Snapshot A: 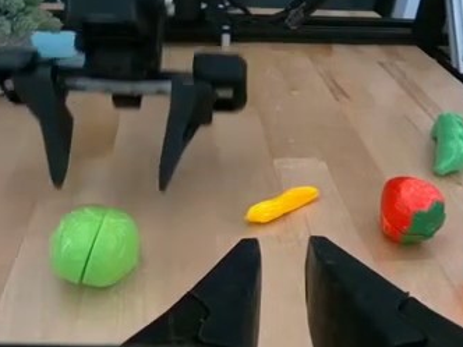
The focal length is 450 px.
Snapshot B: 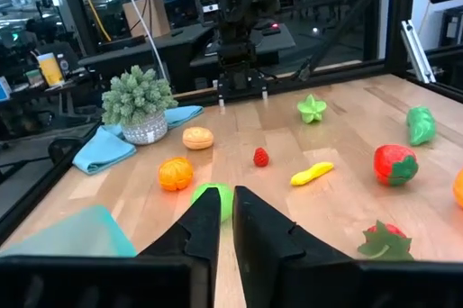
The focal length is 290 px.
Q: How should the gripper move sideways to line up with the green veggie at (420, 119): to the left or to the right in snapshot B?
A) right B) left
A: A
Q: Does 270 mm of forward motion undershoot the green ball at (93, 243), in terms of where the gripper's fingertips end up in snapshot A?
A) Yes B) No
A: B
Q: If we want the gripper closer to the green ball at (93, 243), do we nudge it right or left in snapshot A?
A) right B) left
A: B
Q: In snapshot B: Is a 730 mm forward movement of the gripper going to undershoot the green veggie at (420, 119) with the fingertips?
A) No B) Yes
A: A
